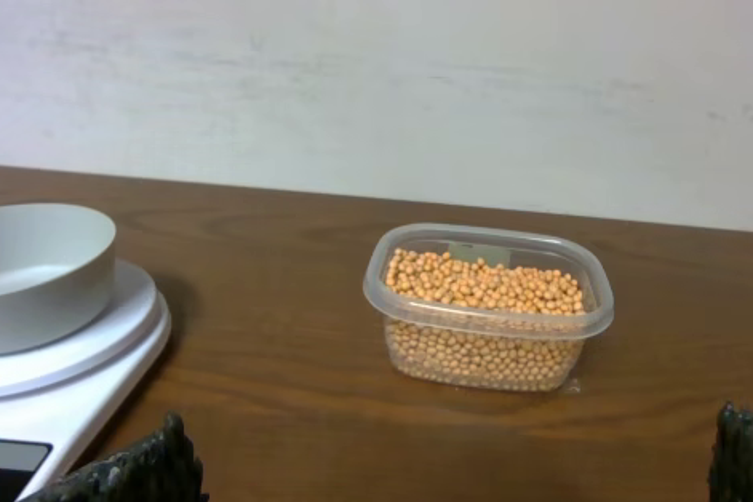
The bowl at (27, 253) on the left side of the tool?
yes
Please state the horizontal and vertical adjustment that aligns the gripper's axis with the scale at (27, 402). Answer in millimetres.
left by 227 mm, down by 102 mm
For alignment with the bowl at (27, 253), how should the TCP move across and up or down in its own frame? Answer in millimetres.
left by 281 mm, down by 52 mm
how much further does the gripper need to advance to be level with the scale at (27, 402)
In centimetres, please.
roughly 15.4 cm
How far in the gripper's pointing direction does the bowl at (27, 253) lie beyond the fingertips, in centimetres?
roughly 24.8 cm
